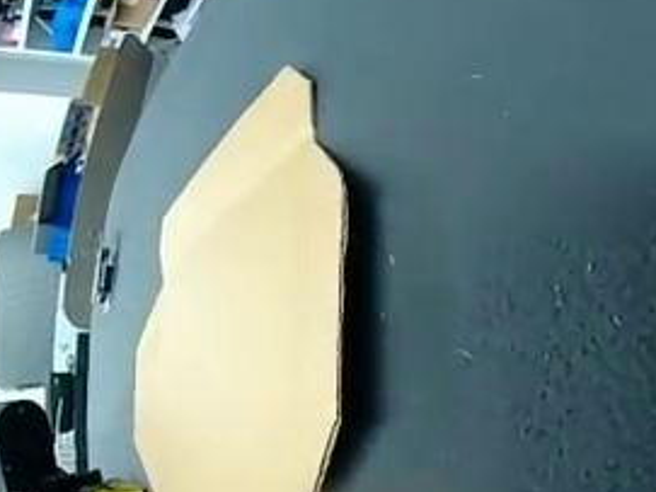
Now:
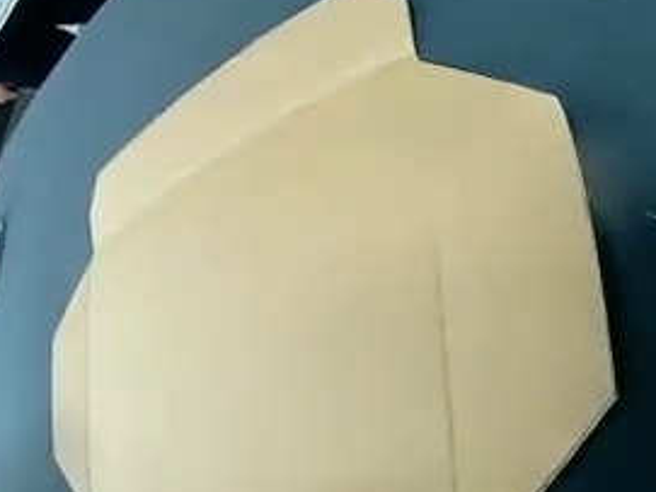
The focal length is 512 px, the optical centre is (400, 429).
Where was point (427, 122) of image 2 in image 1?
[312, 210]
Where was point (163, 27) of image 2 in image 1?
[203, 82]
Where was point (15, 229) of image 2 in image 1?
[123, 252]
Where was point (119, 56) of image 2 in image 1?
[180, 103]
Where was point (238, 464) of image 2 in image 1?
[222, 481]
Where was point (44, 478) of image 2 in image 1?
[134, 469]
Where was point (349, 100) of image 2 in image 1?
[279, 184]
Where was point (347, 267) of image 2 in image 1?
[269, 338]
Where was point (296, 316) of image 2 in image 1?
[247, 373]
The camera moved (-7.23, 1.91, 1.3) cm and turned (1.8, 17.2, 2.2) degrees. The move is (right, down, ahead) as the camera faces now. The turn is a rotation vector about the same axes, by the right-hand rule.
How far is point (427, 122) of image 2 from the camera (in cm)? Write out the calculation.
Same point in image 1: (312, 210)
Lens distortion: too large to triangulate
Depth by eye ≈ 10.9 cm
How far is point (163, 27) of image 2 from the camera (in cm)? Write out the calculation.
Same point in image 1: (203, 82)
Lens distortion: too large to triangulate
Depth by eye ≈ 20.3 cm
